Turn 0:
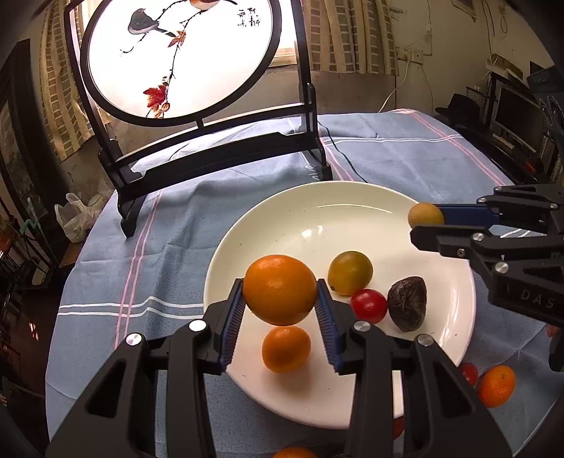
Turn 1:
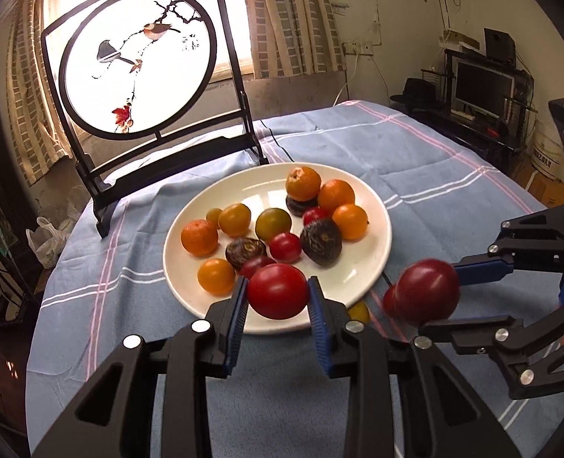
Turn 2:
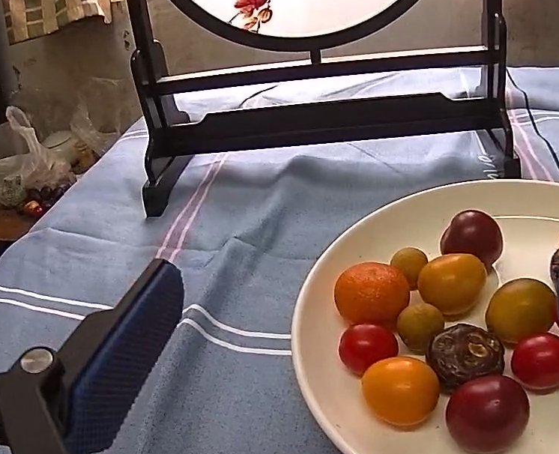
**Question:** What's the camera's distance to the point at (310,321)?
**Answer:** 25.8 cm

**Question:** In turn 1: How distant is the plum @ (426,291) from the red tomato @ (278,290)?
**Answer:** 7.6 cm

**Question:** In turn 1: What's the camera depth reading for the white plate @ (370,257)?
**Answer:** 21.1 cm

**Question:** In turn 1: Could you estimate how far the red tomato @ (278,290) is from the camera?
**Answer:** 10.3 cm

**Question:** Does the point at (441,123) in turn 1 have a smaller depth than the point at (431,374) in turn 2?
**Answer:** nope

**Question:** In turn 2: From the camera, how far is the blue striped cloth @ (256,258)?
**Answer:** 35.2 cm

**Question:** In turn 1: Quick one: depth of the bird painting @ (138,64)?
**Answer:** 25.6 cm

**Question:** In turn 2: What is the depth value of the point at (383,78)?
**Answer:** 59.9 cm

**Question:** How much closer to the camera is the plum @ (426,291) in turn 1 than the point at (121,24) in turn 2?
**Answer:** 105.5 cm

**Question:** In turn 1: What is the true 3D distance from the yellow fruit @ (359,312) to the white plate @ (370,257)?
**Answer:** 6.2 cm

